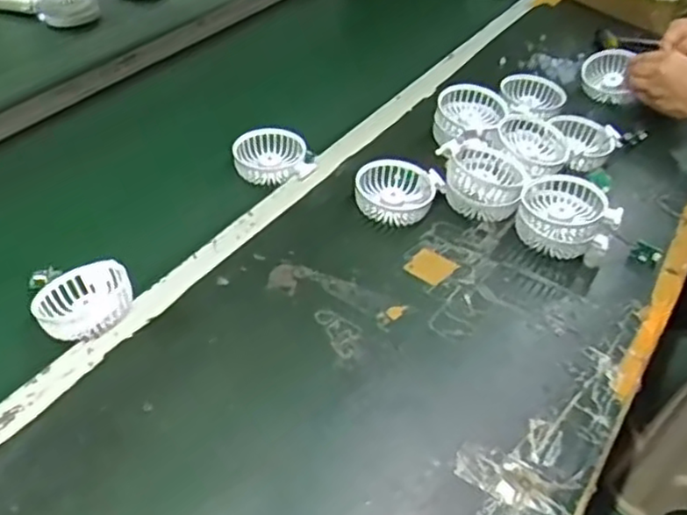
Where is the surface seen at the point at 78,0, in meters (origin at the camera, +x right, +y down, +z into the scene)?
(-0.428, -0.415, 1.106)

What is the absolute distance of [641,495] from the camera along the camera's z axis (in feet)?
4.092

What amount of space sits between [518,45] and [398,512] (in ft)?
2.660

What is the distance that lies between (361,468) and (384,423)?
1.83 inches

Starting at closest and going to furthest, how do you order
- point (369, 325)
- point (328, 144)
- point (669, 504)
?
point (369, 325), point (328, 144), point (669, 504)

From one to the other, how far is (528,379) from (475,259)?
157 mm

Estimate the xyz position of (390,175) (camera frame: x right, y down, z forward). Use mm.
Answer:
(55, -96, 807)

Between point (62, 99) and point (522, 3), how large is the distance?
2.694 ft

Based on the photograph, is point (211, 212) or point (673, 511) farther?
point (673, 511)

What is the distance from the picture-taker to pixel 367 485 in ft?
1.791

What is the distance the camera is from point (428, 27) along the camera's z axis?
1.335 metres

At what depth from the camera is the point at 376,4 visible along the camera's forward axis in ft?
4.407

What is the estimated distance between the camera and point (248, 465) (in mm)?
553

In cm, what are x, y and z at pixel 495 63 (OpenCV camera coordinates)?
(23.4, -29.9, 106.7)

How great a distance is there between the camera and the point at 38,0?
1089 mm

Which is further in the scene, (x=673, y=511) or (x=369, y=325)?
(x=673, y=511)

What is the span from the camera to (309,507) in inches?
20.95

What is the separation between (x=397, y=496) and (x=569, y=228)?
0.348m

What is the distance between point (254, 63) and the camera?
1040 mm

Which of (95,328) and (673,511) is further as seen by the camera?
(673,511)

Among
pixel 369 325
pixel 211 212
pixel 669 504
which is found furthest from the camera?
pixel 669 504

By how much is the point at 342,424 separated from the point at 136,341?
197 mm

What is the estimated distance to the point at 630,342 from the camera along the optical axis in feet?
2.236
